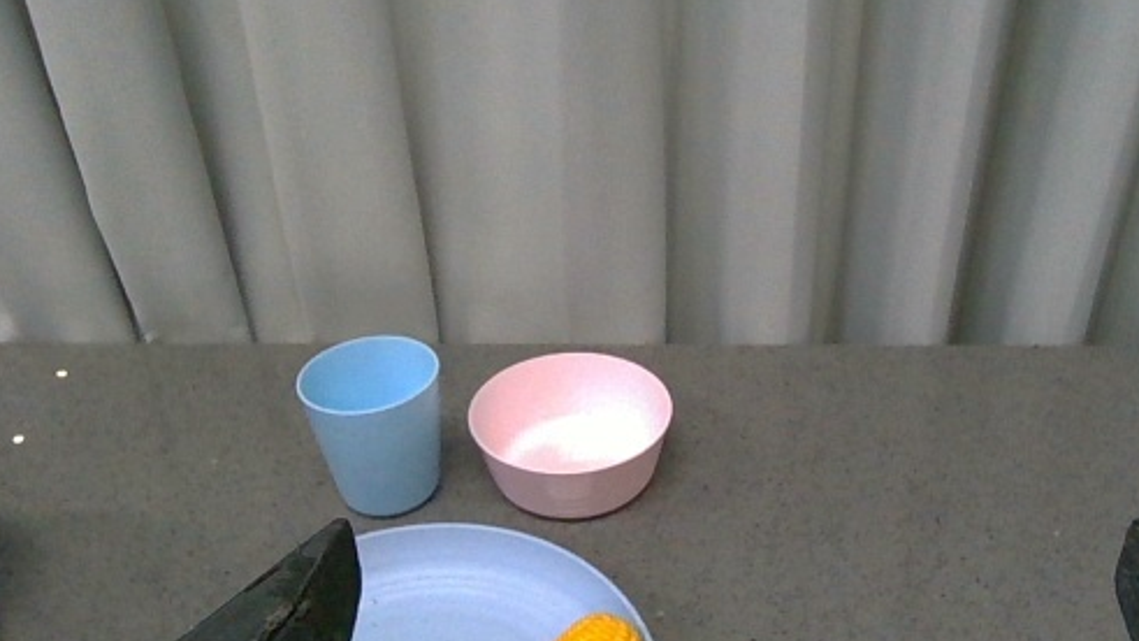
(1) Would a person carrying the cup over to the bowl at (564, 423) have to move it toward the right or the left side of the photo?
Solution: right
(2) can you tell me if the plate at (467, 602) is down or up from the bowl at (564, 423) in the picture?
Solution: down
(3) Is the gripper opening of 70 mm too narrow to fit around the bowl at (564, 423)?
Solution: Yes
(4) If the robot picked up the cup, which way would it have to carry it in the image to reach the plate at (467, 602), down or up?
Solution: down
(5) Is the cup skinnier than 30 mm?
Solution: No
